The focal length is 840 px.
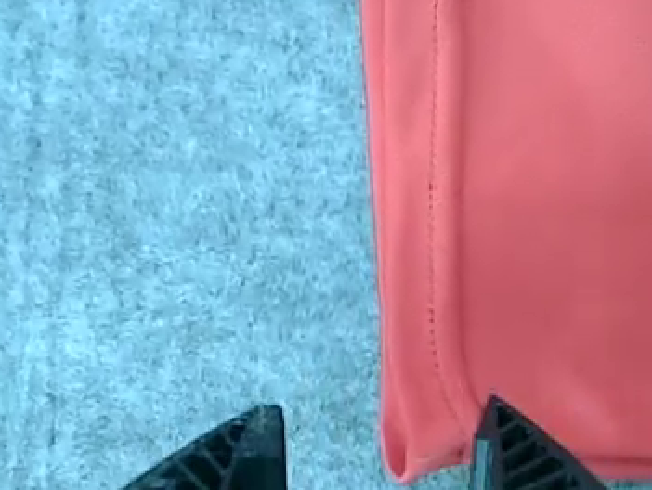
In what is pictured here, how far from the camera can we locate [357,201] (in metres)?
0.196

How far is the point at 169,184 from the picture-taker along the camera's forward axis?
19.9 centimetres

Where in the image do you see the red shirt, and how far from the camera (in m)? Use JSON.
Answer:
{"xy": [420, 446], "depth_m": 0.184}

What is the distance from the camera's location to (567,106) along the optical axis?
187 mm

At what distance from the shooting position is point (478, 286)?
7.36 inches

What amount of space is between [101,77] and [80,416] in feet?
0.262

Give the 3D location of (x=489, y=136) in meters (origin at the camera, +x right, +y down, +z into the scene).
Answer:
(0.036, -0.024, 0.188)

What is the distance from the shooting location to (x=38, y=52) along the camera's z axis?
201 mm

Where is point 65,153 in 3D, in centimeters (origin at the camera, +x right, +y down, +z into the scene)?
(-6.1, -2.2, 20.0)

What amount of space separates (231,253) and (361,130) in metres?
0.041

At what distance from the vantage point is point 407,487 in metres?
0.191

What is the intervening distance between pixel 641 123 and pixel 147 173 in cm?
11.1

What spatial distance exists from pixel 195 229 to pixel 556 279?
0.082 metres

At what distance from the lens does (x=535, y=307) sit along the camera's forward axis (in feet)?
0.612

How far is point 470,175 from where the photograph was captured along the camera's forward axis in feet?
0.616
